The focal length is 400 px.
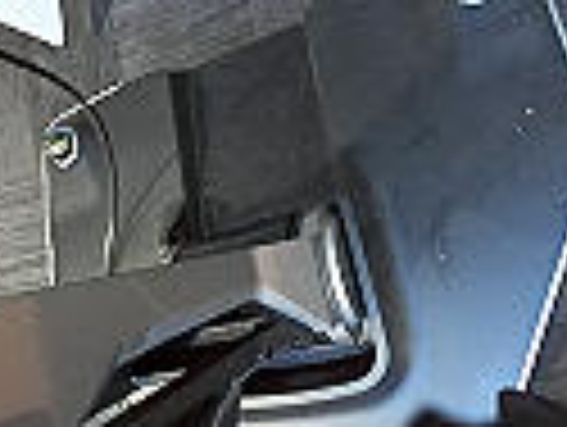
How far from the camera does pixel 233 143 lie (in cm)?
51.2

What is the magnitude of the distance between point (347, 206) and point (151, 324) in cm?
24.8

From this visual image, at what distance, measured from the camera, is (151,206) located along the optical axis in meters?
0.508

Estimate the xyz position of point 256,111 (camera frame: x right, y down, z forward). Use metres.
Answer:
(-0.034, -0.130, 0.510)

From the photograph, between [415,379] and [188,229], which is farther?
[188,229]

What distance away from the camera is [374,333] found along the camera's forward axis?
0.366m

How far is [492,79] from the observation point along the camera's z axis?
37.4 cm

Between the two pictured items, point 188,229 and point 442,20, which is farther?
point 188,229

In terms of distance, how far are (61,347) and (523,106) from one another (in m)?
0.402

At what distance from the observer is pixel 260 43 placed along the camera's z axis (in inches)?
20.87

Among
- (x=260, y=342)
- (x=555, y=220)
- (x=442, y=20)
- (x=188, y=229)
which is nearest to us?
(x=260, y=342)

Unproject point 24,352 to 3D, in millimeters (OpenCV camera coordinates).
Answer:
(-73, 39, 115)

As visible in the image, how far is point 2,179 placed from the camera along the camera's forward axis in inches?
39.35

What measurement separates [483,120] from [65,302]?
1.232ft

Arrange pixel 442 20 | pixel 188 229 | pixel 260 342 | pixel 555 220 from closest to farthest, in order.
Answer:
pixel 260 342, pixel 555 220, pixel 442 20, pixel 188 229

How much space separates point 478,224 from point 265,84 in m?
0.311

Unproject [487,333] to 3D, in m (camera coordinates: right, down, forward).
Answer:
(0.186, 0.109, 0.350)

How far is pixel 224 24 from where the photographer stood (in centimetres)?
71.3

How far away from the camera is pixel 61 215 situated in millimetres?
566

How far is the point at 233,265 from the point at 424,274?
0.220 metres

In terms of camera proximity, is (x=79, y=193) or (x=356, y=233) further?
(x=79, y=193)

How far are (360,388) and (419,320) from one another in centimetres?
8.5

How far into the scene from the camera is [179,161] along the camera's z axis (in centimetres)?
50.2
